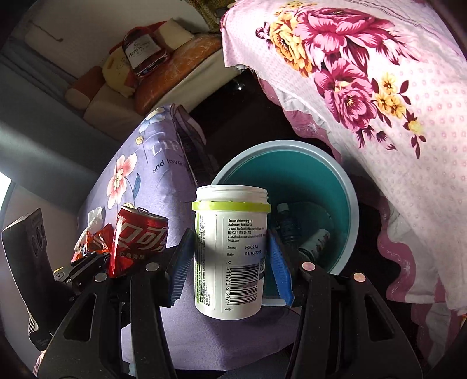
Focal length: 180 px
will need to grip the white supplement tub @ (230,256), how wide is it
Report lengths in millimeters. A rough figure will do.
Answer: 45
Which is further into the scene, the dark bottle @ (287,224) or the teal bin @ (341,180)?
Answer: dark bottle
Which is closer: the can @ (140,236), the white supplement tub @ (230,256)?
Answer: white supplement tub
